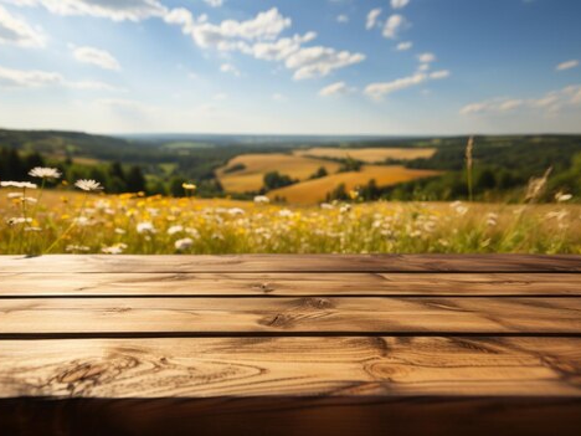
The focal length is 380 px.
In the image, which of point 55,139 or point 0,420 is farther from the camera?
point 55,139

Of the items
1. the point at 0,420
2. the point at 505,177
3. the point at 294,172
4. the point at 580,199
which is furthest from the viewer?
the point at 294,172

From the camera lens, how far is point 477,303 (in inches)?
43.5

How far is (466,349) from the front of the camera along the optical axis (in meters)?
0.82

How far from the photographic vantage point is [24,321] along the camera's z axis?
2.72 feet

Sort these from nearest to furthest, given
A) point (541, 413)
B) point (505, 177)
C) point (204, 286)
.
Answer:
point (541, 413) < point (204, 286) < point (505, 177)

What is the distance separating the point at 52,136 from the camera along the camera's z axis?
227ft

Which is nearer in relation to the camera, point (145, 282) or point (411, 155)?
point (145, 282)

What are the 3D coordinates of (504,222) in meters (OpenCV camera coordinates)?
(2.38, 0.06, 4.50)

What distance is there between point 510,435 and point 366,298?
1.60 ft

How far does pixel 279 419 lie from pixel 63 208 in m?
4.48

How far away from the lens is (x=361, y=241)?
3728mm

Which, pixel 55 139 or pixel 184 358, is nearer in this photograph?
pixel 184 358

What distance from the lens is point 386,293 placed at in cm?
116

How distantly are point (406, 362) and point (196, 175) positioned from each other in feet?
228

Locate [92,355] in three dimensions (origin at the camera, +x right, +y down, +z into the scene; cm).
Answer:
(-39, 27, 70)

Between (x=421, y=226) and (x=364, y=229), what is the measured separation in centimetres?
69

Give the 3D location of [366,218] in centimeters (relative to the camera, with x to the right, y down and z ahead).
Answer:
(84, 0, 430)

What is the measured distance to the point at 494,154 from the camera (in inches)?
1802

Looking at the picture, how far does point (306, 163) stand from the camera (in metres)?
64.0

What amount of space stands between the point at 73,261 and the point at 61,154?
69.4 meters

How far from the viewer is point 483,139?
214ft

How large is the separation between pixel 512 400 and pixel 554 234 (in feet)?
13.4
